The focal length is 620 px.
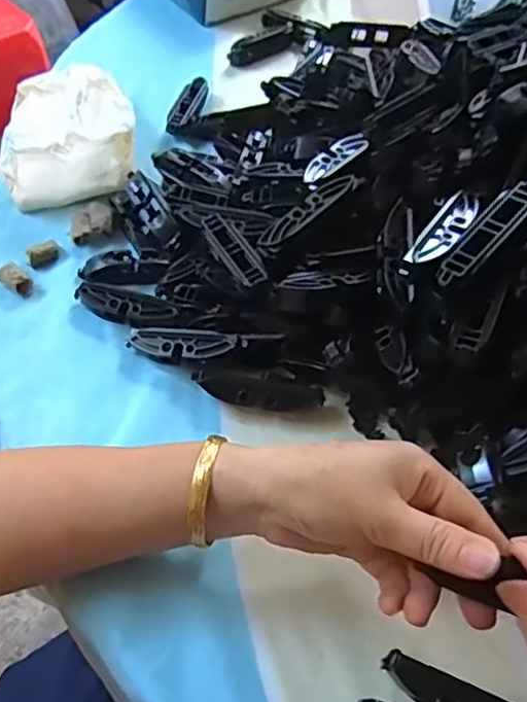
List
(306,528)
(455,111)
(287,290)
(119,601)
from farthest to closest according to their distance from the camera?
(455,111) → (287,290) → (119,601) → (306,528)

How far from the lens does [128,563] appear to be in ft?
1.041

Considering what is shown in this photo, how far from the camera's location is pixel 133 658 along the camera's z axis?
0.969 feet

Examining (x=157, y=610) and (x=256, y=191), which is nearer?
(x=157, y=610)

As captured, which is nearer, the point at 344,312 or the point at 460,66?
the point at 344,312

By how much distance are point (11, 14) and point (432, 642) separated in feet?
5.074

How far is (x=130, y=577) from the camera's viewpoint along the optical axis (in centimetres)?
31.3

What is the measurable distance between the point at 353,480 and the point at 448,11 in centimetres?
65.4

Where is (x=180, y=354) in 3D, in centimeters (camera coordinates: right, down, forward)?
(-5.5, 0.4, 39.8)

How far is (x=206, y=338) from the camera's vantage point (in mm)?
397

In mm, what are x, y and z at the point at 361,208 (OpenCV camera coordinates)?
(58, -86, 417)

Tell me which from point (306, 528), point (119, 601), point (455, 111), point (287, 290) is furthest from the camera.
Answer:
point (455, 111)

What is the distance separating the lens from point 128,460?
0.968 ft

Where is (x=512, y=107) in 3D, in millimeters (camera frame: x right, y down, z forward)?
(136, -132, 393)

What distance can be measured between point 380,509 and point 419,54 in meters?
0.355

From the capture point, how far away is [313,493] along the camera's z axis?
0.271 metres

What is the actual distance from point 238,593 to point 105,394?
15.1 centimetres

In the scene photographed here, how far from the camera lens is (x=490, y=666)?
0.984ft

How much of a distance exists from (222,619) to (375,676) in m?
0.080

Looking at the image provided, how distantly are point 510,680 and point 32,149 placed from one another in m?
0.459

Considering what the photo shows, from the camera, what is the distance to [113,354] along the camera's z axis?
41.0cm

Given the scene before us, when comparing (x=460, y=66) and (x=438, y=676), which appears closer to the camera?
(x=438, y=676)

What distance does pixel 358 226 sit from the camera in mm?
414
